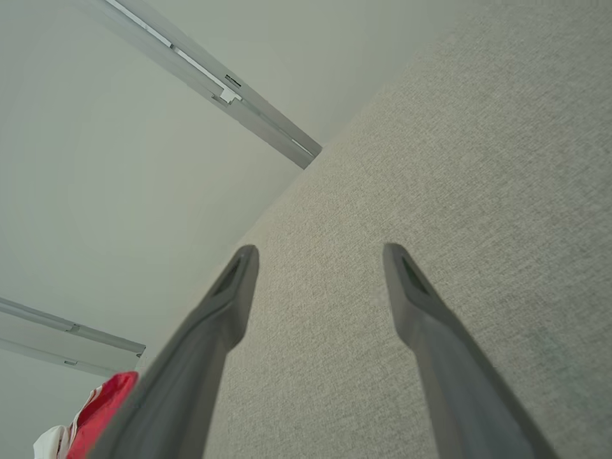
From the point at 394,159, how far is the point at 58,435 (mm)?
622 millimeters
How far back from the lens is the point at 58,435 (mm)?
466 millimeters
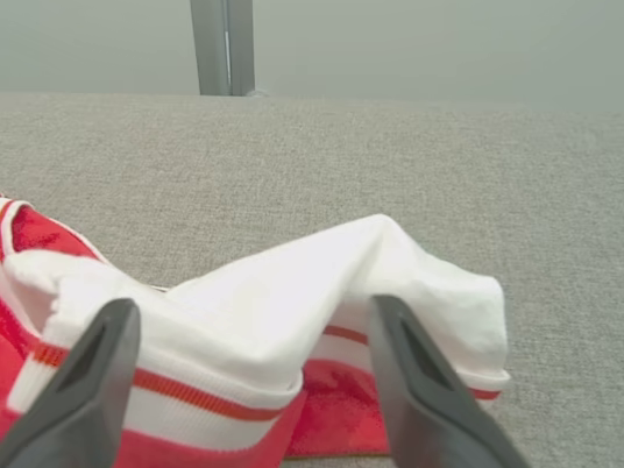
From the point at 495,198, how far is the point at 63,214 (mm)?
213 millimeters
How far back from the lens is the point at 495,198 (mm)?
300 millimeters
